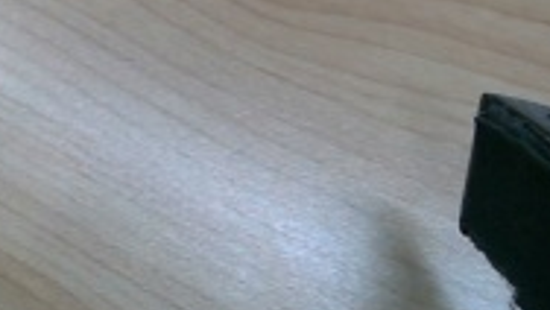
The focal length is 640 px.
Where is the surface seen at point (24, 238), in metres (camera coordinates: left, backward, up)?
(0.047, -0.116, -0.016)

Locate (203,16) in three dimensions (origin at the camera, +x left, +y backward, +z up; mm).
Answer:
(16, -139, 31)

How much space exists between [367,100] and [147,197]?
49mm

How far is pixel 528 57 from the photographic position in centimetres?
14.5

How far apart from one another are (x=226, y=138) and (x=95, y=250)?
0.034 m

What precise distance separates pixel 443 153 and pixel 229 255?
47mm

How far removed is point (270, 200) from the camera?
125 millimetres

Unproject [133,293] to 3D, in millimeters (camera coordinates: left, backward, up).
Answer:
(26, -115, -25)

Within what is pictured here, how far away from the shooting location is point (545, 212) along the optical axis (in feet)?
0.276

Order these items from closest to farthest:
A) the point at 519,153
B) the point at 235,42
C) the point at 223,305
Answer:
the point at 519,153, the point at 223,305, the point at 235,42

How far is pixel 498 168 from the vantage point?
0.301 ft

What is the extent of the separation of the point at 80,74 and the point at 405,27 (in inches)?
2.80

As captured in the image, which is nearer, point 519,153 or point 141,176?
point 519,153

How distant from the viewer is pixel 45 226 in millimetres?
117

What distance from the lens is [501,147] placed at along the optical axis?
91mm

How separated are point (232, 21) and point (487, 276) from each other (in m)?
0.070

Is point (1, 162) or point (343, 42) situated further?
point (343, 42)

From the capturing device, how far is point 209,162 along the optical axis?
0.414ft

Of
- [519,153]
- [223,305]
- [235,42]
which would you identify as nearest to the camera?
[519,153]

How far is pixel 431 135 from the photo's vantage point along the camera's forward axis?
0.442 feet

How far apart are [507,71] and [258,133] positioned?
0.054m

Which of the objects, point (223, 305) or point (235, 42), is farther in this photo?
point (235, 42)

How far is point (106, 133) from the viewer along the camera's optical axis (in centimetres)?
12.6
